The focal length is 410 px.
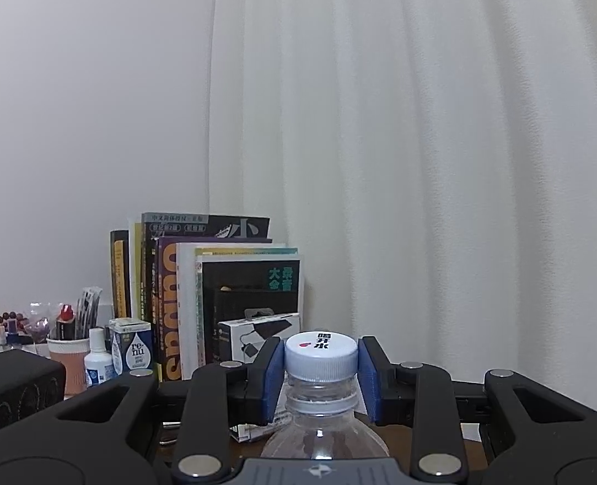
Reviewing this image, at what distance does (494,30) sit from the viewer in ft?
1.473

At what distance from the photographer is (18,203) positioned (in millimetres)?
686

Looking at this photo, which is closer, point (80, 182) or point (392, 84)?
point (392, 84)

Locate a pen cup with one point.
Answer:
(67, 358)

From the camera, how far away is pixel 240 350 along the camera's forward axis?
46.9 centimetres

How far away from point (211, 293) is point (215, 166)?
0.472m

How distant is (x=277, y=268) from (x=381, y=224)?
16.0 cm

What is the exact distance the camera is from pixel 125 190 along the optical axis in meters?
0.831

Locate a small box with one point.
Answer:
(257,336)

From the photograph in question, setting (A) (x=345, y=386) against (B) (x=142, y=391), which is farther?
(A) (x=345, y=386)

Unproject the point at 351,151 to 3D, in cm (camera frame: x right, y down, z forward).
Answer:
(7.8, -13.3, 60.0)

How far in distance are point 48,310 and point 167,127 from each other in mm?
481

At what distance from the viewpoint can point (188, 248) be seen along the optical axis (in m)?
0.563

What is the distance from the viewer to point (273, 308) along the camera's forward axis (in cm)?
54.1

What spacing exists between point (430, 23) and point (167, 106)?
2.043ft

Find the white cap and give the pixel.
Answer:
[321, 355]

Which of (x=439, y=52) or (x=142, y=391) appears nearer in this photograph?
(x=142, y=391)

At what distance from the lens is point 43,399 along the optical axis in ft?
0.512

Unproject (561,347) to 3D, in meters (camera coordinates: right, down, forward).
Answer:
(0.291, 0.117, 0.385)

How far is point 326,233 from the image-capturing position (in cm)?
64.8
